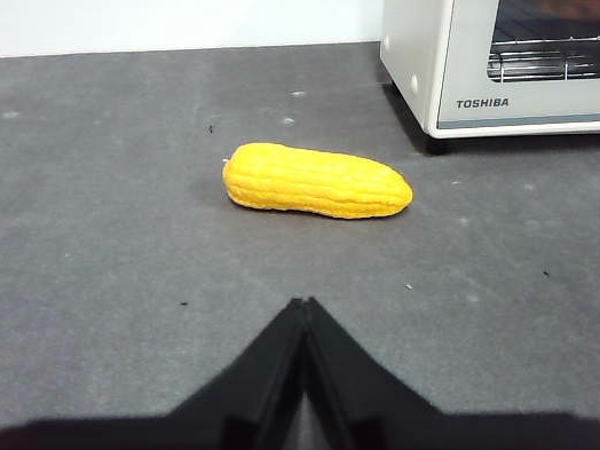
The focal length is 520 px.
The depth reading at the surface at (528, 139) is 463 mm.
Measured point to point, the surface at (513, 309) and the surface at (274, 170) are 174 mm apart.
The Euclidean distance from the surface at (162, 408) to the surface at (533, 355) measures 184 mm.
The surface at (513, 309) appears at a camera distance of 292 mm.
